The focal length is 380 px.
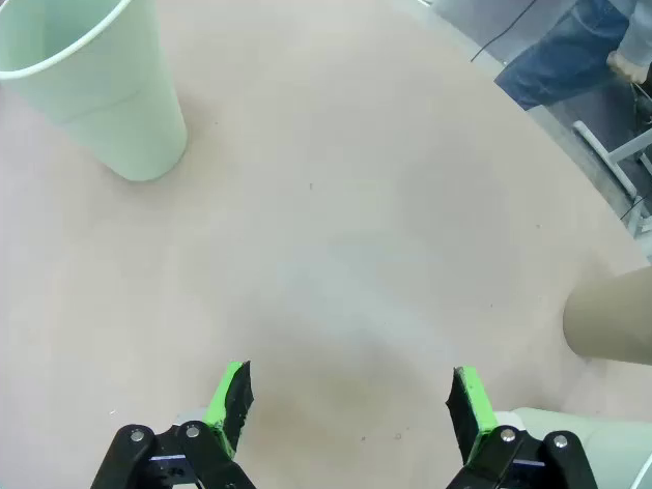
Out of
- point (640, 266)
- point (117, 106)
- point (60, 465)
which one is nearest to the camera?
point (117, 106)

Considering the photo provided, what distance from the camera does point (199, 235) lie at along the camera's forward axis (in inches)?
10.09

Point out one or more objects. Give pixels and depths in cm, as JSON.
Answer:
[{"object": "mint cup", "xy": [93, 81], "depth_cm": 12.6}, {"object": "pale cup", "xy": [615, 449], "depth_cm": 13.0}]

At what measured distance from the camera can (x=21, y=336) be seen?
8.72 inches

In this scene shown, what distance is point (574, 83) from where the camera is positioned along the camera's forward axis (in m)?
0.72

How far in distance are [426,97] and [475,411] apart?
0.28m

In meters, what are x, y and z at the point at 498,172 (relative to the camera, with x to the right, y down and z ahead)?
(0.150, -0.064, 0.297)

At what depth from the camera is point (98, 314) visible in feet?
0.77

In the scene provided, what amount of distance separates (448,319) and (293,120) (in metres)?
0.20

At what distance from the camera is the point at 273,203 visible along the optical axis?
26.7cm

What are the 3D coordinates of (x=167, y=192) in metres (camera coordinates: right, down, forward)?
(-0.119, -0.040, 0.260)

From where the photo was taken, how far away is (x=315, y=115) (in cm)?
28.6

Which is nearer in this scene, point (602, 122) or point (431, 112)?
point (431, 112)

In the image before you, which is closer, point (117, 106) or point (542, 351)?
point (117, 106)

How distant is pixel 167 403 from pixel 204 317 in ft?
0.23

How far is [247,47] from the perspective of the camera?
11.56 inches

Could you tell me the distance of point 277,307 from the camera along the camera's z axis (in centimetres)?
25.3

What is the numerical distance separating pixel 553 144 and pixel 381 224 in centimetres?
20.8
